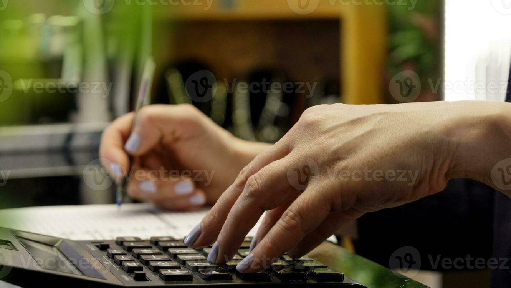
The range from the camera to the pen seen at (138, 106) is 27.0 in.
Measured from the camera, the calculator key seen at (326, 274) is 16.4 in away.
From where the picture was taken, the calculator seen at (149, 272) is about 16.5 in away.
